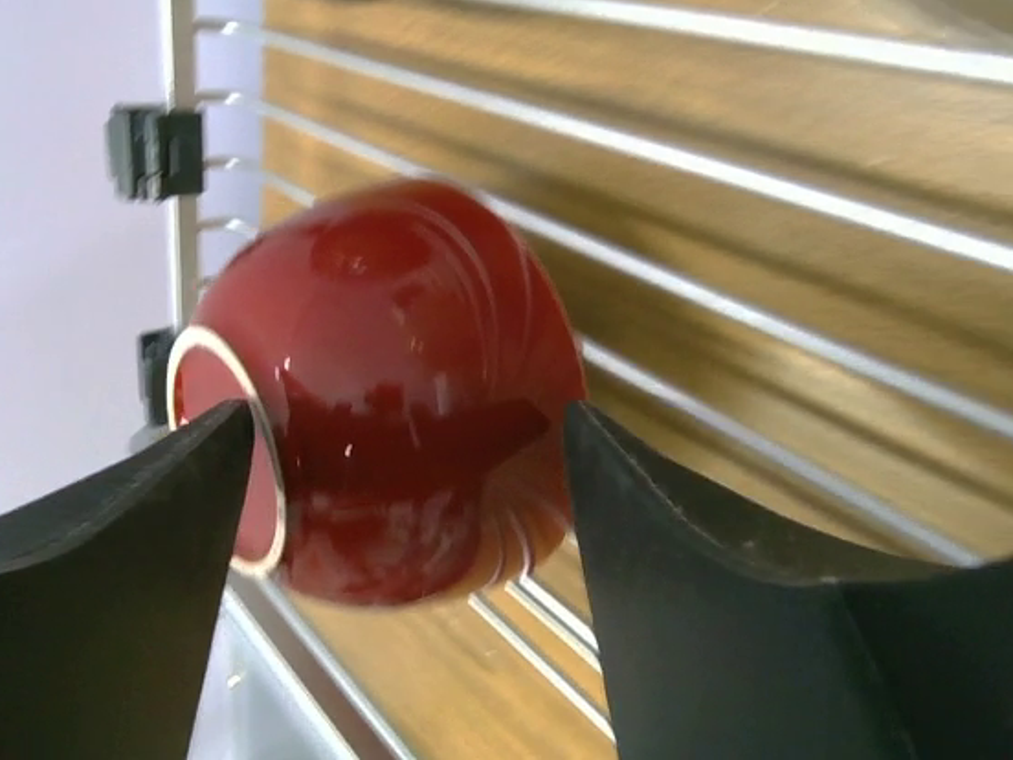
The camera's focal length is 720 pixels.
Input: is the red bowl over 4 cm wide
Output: Yes
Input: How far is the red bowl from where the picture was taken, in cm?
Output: I'd say 13.7 cm.
